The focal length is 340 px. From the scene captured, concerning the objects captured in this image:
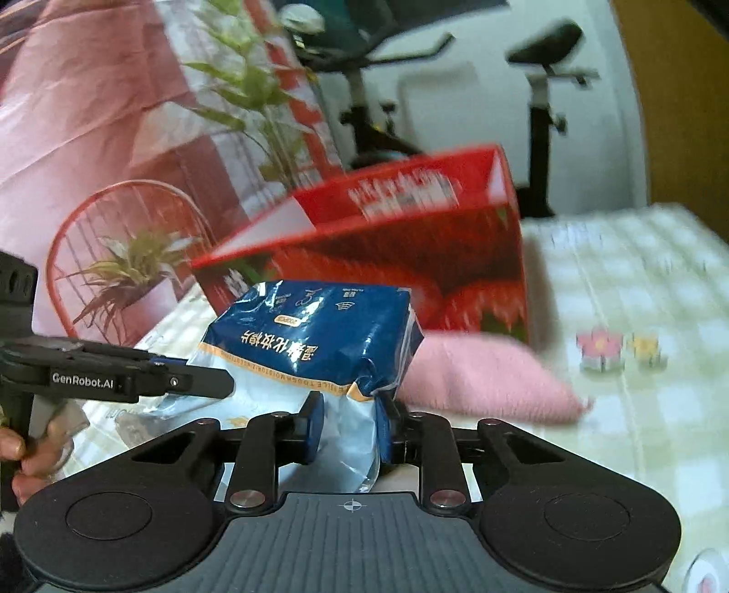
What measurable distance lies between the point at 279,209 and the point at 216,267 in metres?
0.18

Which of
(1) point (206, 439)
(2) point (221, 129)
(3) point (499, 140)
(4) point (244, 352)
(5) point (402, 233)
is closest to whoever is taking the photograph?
(1) point (206, 439)

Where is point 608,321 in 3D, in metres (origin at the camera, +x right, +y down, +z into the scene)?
(0.220, 0.002, 0.229)

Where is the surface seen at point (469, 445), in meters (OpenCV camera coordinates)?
(0.032, 0.034, 0.083)

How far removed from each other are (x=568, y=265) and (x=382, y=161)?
0.88m

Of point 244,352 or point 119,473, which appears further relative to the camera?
point 244,352

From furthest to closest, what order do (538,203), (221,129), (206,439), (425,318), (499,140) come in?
(499,140), (538,203), (221,129), (425,318), (206,439)

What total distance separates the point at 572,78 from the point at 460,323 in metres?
0.83

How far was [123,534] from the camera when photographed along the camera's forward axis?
0.04 metres

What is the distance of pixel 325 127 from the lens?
0.96 meters

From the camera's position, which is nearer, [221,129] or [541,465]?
[541,465]

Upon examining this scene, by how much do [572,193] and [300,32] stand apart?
1349mm

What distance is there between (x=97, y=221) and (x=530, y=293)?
767mm

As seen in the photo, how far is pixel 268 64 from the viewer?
77.5 centimetres

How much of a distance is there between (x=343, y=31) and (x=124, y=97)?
1.18m

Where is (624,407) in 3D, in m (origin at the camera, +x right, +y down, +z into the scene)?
(0.182, 0.058, 0.164)

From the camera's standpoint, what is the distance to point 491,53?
32.40 inches

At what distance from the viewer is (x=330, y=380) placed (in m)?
0.15

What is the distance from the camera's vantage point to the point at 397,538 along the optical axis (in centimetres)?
4.8

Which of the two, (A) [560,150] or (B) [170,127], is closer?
(B) [170,127]

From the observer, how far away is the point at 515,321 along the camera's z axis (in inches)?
8.81

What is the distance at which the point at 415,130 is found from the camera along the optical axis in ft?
3.91

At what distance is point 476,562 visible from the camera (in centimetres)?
4.0
